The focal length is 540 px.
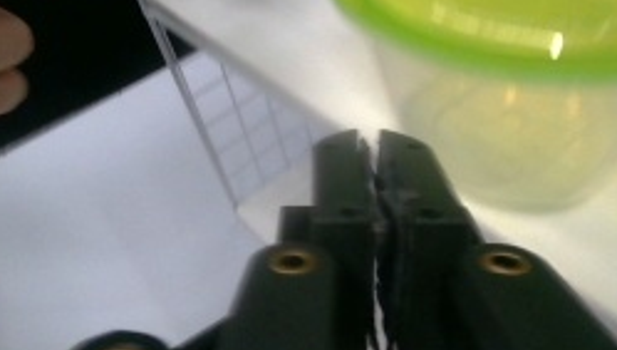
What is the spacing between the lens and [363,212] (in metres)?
0.080

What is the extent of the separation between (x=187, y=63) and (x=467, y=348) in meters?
0.557

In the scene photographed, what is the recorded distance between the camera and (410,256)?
7.8cm

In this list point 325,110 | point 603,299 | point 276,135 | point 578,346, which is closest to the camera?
point 578,346

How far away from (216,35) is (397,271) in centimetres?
18.3

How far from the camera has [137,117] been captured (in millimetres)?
533

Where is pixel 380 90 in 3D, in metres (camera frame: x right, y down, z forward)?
(0.026, -0.031, 0.194)

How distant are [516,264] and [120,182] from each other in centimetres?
44.7

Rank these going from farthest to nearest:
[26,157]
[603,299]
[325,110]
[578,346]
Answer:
[26,157] → [325,110] → [603,299] → [578,346]

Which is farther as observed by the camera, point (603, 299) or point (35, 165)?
point (35, 165)

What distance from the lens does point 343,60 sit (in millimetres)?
209

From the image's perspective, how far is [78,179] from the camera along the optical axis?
487mm

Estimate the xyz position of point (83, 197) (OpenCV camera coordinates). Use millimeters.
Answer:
(-197, 19, 471)

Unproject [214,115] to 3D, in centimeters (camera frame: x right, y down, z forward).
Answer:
(-9.0, -5.8, 51.7)

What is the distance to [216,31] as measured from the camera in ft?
0.787

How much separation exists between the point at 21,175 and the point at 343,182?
0.499 m

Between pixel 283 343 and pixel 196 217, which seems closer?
pixel 283 343

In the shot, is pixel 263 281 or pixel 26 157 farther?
pixel 26 157

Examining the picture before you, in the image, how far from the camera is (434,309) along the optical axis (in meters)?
0.080

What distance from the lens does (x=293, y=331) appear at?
0.061 metres

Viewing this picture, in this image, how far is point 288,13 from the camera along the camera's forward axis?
240 millimetres

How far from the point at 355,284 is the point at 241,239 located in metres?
0.339

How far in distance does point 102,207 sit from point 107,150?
0.235 feet
